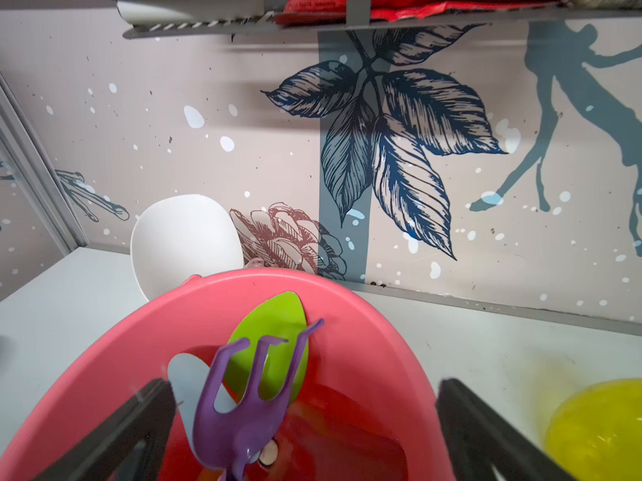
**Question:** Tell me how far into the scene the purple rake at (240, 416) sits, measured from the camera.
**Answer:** 17.6 cm

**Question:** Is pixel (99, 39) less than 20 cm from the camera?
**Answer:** no

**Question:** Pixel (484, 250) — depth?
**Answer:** 44.5 cm

